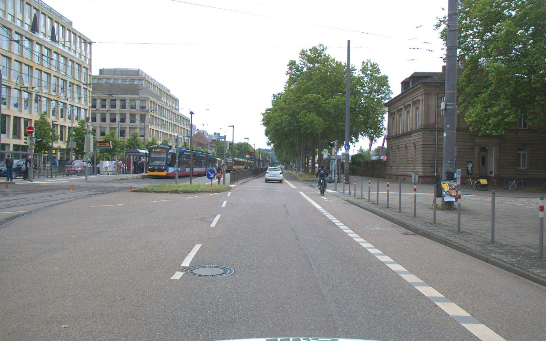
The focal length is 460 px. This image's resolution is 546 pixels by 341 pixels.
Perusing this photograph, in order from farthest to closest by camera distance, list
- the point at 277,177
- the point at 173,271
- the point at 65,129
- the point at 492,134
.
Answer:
the point at 65,129 > the point at 277,177 > the point at 492,134 > the point at 173,271

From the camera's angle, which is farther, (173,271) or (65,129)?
(65,129)

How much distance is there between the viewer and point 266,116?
221 ft

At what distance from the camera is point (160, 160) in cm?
4932

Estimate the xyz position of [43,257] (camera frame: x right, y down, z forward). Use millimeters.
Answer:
(-3803, 1393, 7471)

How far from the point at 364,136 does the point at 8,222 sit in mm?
64121

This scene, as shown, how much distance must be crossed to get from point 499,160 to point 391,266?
43.5 meters

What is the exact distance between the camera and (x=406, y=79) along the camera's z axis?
5565cm

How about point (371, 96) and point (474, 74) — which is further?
point (371, 96)

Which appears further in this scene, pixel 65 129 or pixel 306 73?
pixel 65 129

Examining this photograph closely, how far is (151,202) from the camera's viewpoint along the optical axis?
18.9m

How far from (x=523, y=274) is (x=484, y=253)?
1523 millimetres

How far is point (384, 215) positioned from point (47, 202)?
1282 cm

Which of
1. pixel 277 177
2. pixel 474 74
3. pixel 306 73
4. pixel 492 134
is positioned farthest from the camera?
pixel 306 73

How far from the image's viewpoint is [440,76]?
4709cm

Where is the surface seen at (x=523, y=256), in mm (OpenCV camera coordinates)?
(4610, 1577, 8589)

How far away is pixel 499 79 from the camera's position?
3778 centimetres

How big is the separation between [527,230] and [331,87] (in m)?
53.1

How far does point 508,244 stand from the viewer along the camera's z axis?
32.4ft

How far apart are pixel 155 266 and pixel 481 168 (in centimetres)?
4684

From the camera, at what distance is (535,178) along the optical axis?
151 feet

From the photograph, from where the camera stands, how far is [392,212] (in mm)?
17049

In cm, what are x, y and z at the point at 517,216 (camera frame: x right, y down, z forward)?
(807, 156, 1545)
